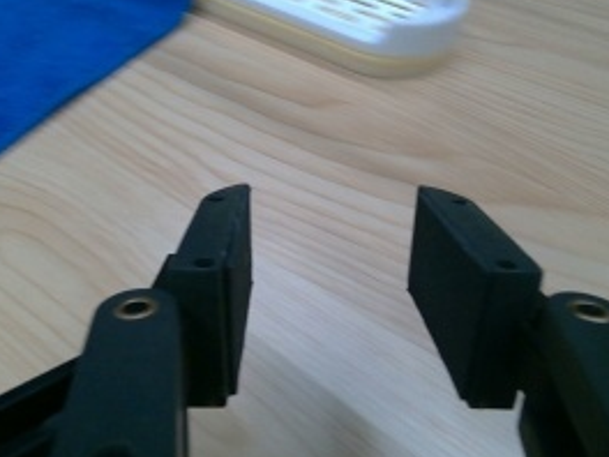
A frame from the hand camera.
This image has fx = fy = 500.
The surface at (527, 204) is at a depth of 0.180 m.
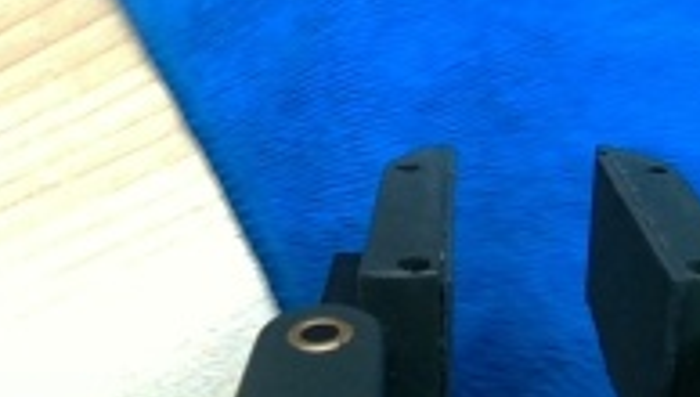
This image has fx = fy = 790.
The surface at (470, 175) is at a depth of 0.145 m.
